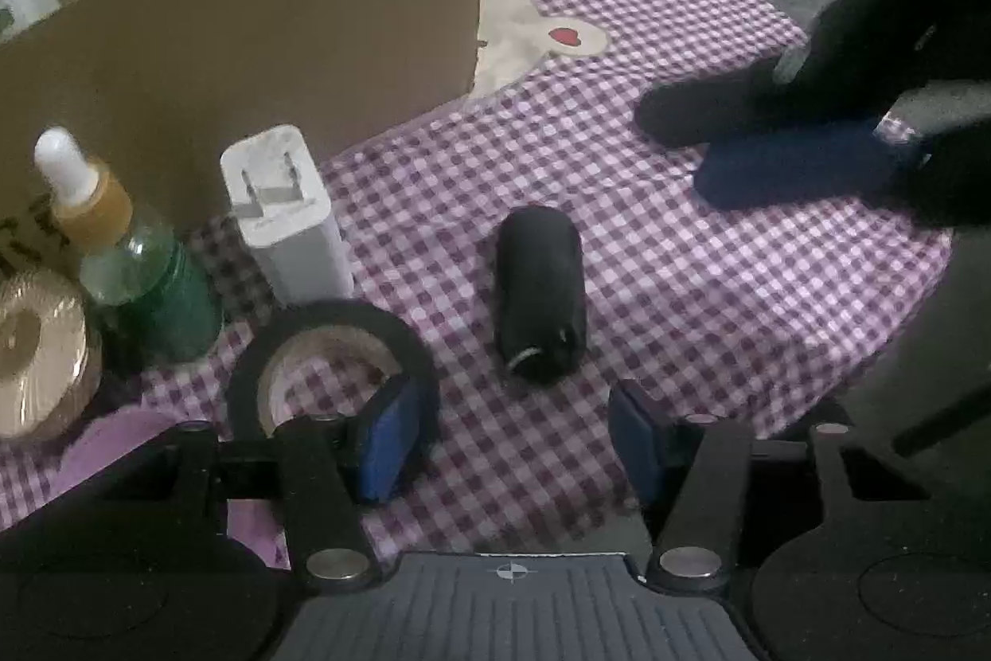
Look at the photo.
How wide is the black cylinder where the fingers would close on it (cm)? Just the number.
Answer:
3.0
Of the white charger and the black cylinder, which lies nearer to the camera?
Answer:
white charger
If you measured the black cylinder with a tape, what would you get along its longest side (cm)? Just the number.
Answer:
6.3
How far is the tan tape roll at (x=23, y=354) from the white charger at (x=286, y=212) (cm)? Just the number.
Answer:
9.5
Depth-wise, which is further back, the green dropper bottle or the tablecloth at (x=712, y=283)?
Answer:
tablecloth
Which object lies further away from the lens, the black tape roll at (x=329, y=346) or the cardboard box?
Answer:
black tape roll
